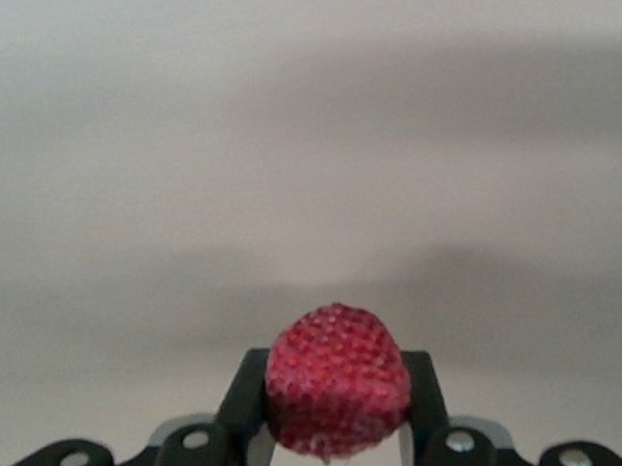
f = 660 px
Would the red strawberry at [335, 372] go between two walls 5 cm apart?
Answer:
yes
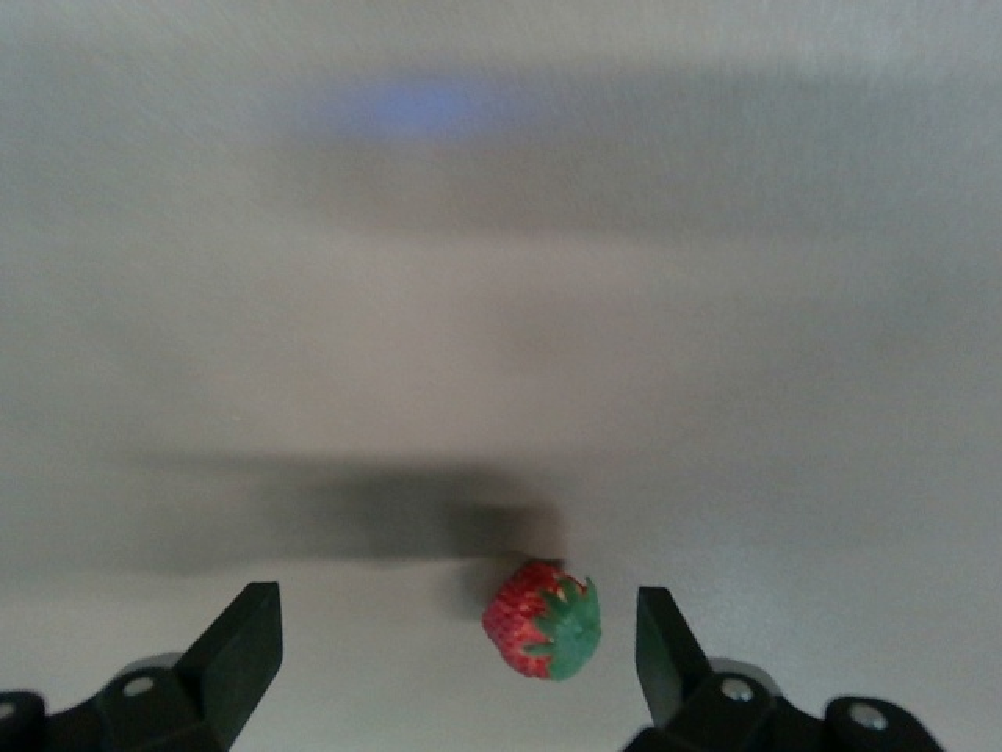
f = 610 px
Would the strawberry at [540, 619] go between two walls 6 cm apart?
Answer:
yes
